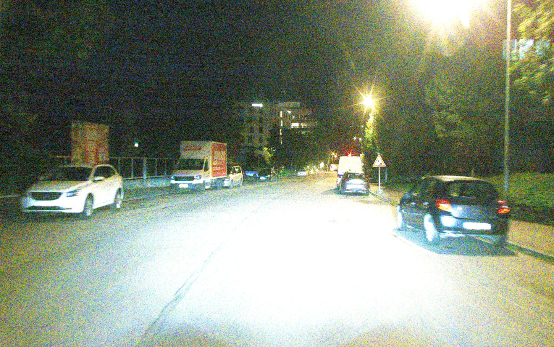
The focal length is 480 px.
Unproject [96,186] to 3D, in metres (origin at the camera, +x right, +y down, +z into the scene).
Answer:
(-5.74, 0.39, 15.29)

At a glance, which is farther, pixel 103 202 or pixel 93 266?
pixel 103 202

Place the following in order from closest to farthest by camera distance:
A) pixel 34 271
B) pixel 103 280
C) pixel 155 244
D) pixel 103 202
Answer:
1. pixel 103 280
2. pixel 34 271
3. pixel 155 244
4. pixel 103 202

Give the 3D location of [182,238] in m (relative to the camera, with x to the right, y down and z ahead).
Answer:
(-2.19, 1.43, 11.09)

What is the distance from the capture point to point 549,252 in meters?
9.06

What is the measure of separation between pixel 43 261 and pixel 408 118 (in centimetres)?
3271

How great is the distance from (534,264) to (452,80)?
17330mm

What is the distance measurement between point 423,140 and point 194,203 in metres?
22.7

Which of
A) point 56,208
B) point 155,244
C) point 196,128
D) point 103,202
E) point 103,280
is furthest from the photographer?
point 196,128

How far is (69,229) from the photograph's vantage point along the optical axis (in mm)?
12414

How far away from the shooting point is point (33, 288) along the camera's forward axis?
6.29 metres

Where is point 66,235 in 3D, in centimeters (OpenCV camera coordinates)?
(-498, 139, 1136)

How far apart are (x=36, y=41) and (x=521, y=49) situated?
14.8 m

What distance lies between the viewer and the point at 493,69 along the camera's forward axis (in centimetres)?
2411

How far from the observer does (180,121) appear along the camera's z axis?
132 ft

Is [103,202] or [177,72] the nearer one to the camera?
[103,202]

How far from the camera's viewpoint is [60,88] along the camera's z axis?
32.7 meters

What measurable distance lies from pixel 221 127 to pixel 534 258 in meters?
31.0

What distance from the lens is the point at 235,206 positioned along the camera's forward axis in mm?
19868

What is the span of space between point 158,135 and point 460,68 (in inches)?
895

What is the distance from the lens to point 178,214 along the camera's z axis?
16406 mm

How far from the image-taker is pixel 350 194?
3011 cm

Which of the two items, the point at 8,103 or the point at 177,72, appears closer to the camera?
the point at 8,103
